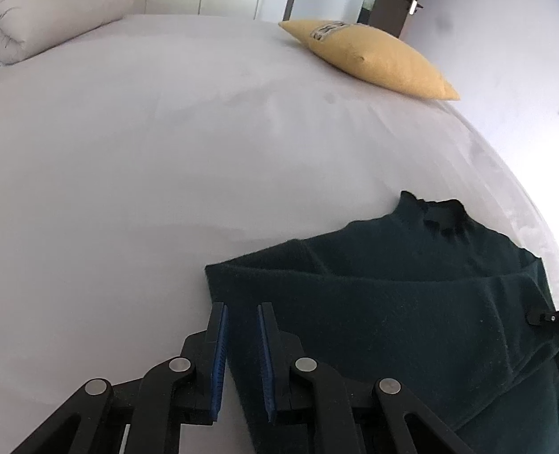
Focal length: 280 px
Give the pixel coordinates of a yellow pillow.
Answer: [374, 57]
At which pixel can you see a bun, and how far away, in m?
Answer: This photo doesn't show any bun.
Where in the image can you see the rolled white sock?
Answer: I can't find the rolled white sock in this picture.
